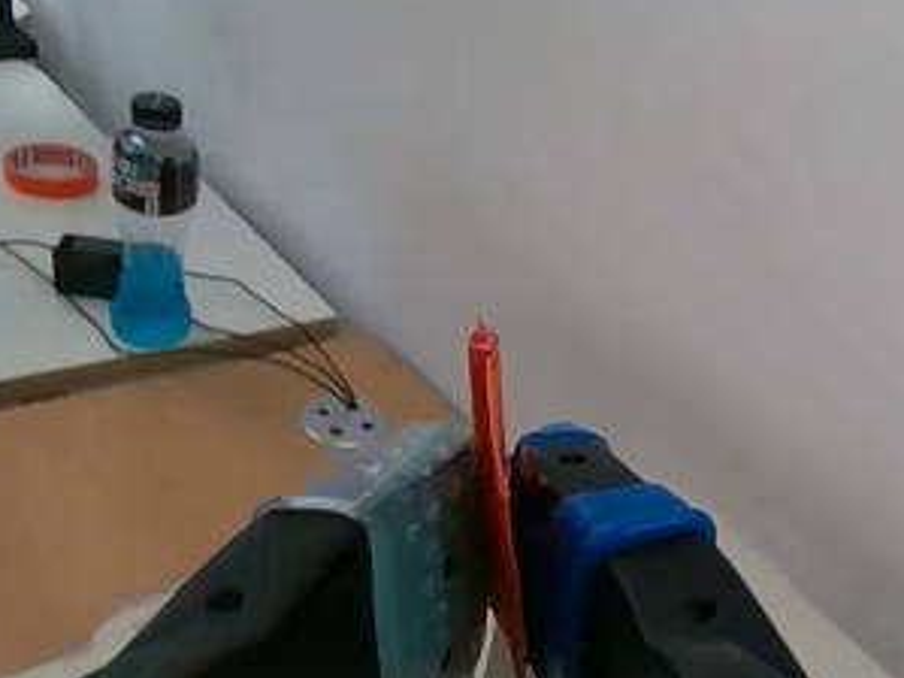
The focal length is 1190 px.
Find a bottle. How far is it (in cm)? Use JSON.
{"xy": [155, 158], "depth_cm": 96.0}
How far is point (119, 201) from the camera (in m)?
0.990
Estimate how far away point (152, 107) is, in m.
0.960
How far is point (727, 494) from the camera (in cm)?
87.8
